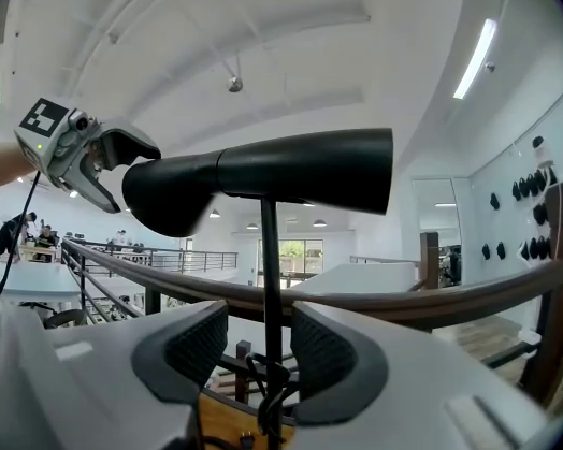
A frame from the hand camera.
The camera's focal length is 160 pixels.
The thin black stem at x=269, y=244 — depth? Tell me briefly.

The thin black stem at x=269, y=244 sits about 0.12 meters away.

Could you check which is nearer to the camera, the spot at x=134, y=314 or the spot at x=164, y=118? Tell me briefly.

That's the spot at x=134, y=314.

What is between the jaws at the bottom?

A thin black upright stem is between the jaws.

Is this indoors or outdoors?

Indoors, in a large white-walled space.

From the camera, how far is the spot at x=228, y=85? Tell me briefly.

It's about 1.47 meters away.

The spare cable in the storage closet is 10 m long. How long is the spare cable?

10 m

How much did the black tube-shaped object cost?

Can't tell from the photo.

